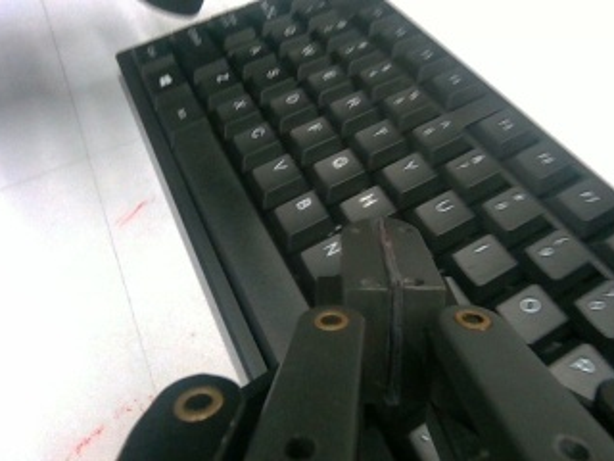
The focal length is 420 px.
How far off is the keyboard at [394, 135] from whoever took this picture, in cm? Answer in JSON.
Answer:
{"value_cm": 14.6}
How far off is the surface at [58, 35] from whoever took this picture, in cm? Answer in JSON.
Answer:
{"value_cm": 23.8}
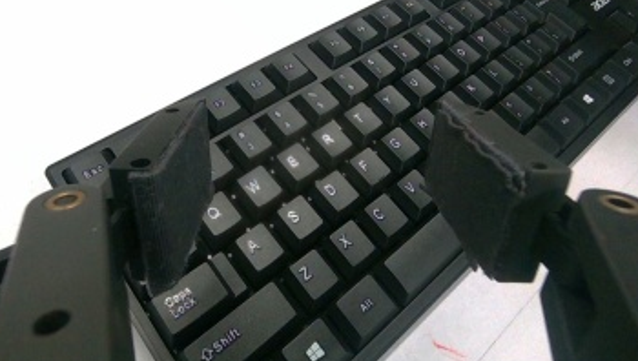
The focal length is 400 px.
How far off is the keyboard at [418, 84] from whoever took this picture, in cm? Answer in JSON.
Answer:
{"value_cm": 19.0}
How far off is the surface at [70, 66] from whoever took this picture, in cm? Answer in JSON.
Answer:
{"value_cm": 18.3}
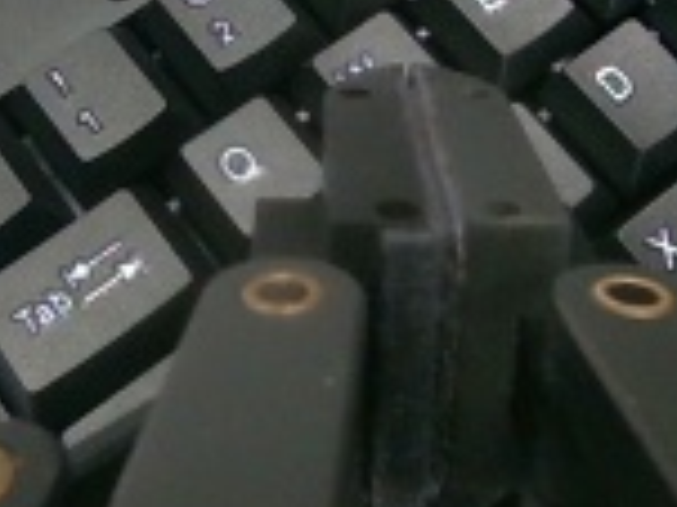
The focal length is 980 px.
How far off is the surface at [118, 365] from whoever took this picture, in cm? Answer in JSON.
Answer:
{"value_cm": 10.6}
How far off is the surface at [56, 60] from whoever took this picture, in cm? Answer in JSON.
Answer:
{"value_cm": 11.6}
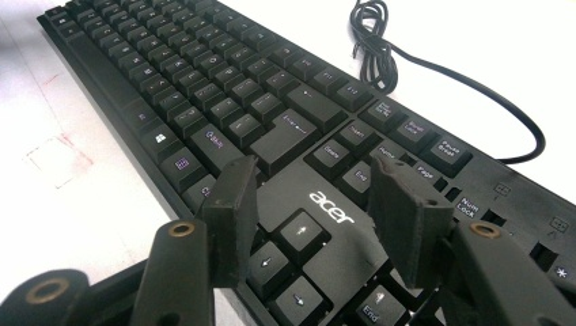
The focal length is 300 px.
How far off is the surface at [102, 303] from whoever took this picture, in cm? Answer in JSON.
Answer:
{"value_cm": 5.9}
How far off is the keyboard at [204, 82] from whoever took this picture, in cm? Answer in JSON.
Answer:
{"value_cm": 18.5}
